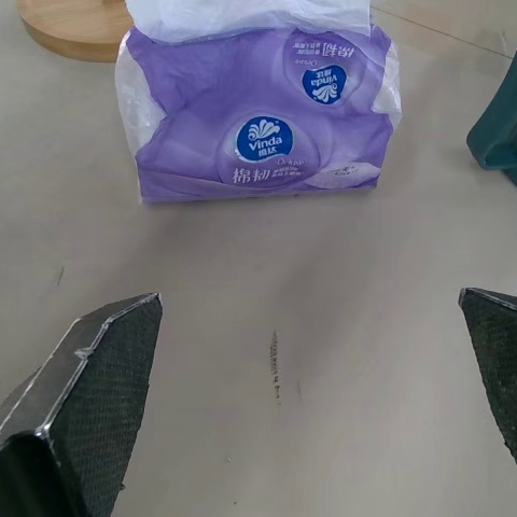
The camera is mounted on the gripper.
- the purple bag measured length: 12.7 centimetres.
- object width the purple bag: 7.2 centimetres.
